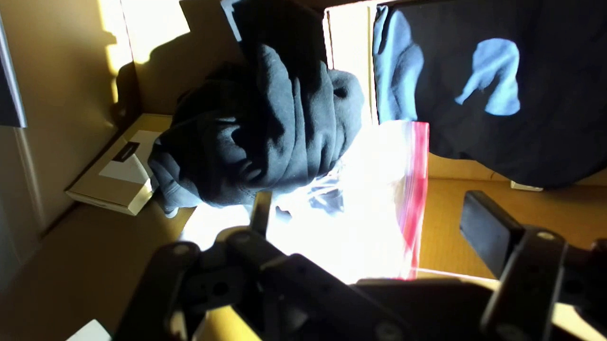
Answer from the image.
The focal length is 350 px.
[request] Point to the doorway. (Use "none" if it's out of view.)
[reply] none
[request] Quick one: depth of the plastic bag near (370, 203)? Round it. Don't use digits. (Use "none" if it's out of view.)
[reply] Forty-one centimetres.
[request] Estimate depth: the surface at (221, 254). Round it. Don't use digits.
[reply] Eleven centimetres.
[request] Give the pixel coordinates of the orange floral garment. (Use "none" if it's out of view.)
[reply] none
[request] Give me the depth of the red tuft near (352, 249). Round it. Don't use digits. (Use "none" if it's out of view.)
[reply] none
